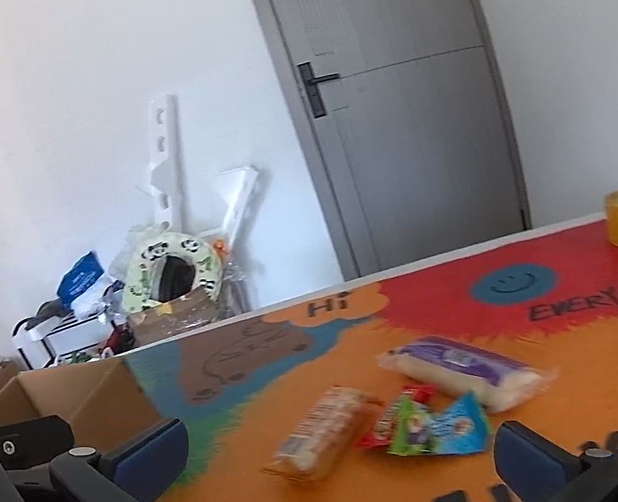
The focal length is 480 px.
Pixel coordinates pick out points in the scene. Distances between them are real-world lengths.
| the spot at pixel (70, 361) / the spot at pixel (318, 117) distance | 1.484 m |
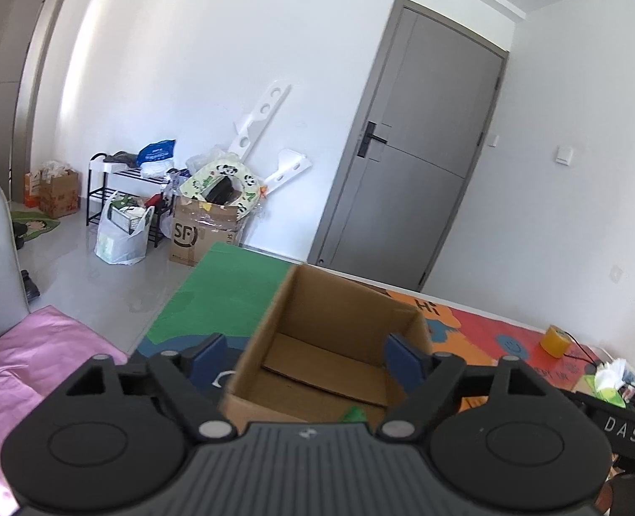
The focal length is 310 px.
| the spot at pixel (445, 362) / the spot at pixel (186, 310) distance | 0.343 m |
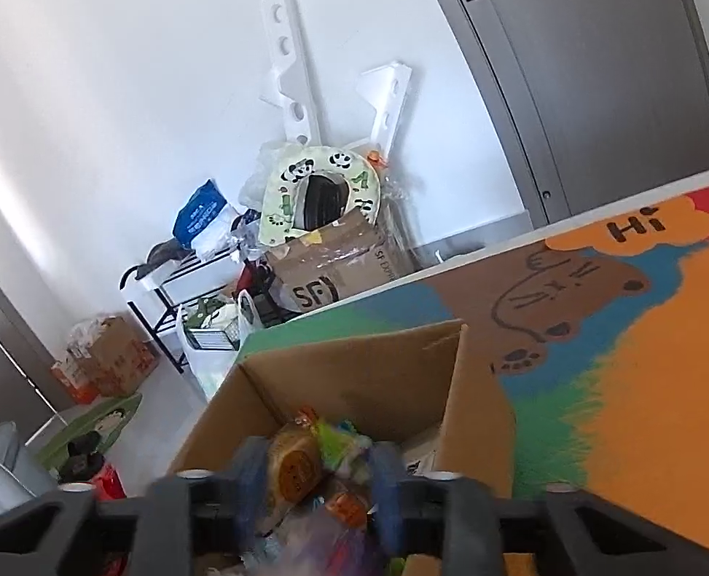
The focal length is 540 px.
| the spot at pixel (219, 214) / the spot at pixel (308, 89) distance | 0.625 m |
